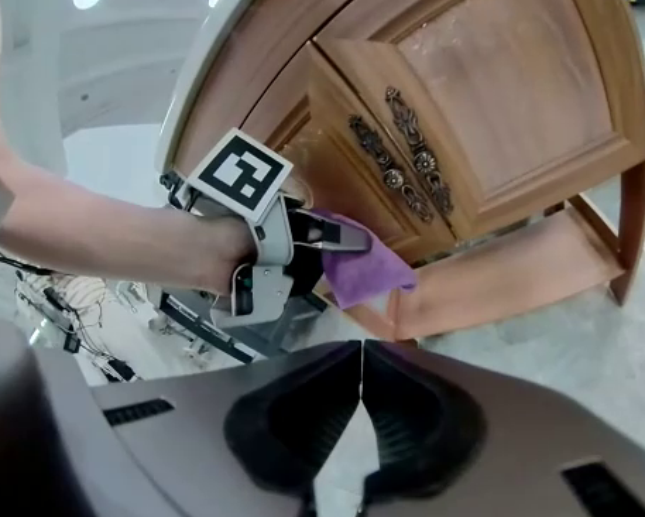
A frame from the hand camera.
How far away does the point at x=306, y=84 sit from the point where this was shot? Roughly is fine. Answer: 17 centimetres.
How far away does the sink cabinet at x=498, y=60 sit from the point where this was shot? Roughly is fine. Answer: 10 centimetres.
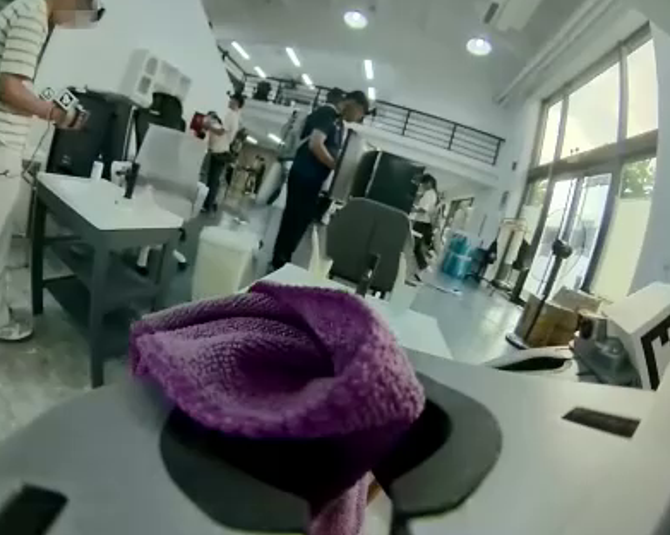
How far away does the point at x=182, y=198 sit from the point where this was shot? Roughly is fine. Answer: 154 centimetres.
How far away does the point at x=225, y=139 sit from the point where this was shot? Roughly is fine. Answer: 289 centimetres.
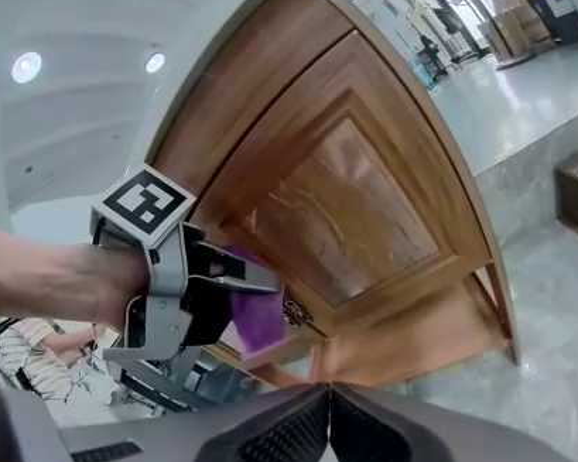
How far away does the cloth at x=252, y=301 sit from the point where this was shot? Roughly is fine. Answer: 23 centimetres.
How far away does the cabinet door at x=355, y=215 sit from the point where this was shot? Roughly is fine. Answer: 23 centimetres.
